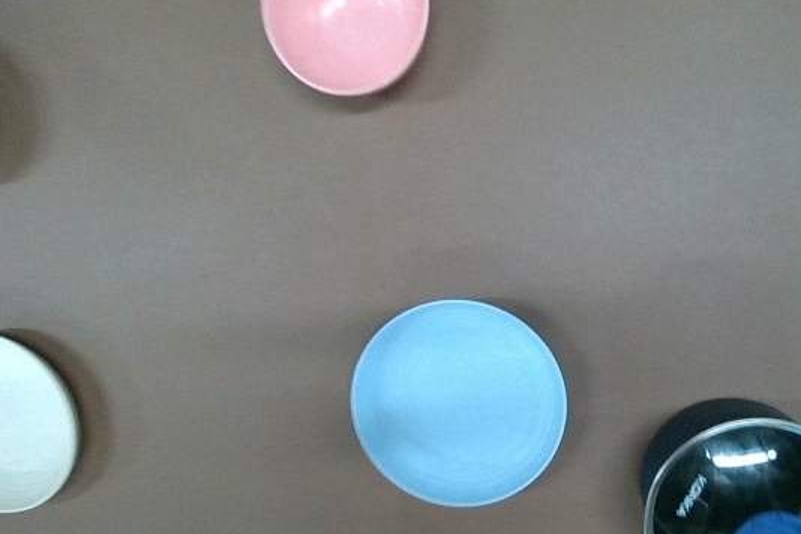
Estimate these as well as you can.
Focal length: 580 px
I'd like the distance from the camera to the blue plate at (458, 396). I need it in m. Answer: 0.547 metres
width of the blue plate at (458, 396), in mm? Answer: 200 millimetres
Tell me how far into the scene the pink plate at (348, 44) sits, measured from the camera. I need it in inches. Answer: 19.3 inches
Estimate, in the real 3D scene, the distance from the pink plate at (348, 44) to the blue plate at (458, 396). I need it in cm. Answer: 32.2 centimetres
